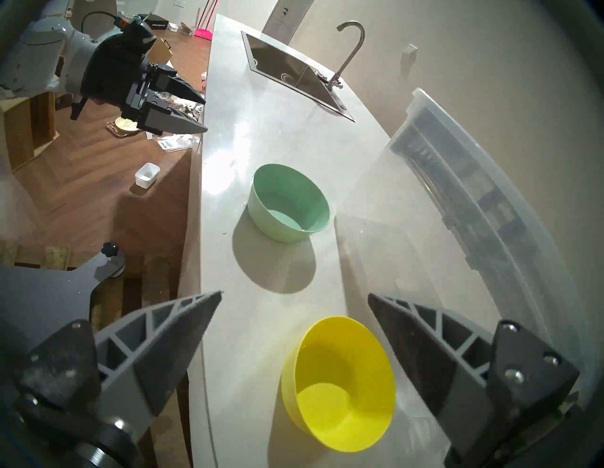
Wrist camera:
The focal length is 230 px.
Is the yellow bowl at (339,388) more remote from the camera than the table at (277,114)? No.
Where along the depth axis is the green bowl at (289,202), counting from the camera? 359 millimetres.
Of the two, point (210,11) and point (104,222), which one is farther back? Point (210,11).
